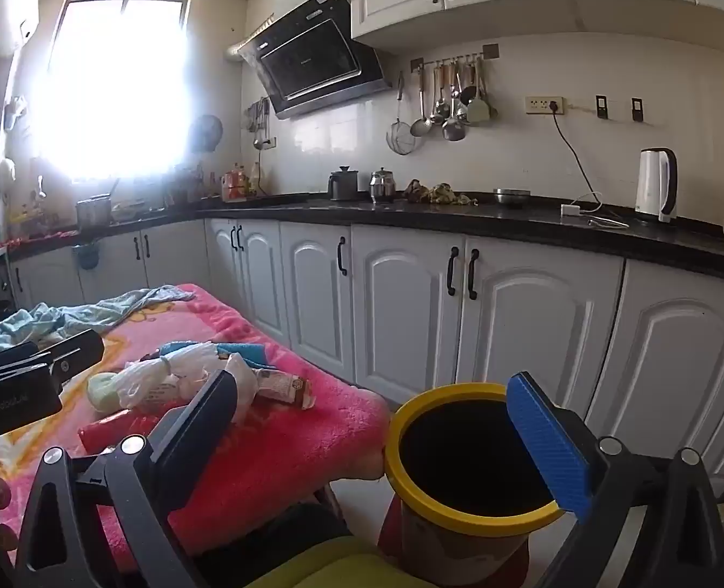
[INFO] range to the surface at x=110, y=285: 1424mm
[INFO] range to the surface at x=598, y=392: 619mm
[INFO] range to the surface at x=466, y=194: 1267mm
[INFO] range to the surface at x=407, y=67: 1290mm
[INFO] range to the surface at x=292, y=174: 2023mm
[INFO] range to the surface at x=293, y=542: 257mm
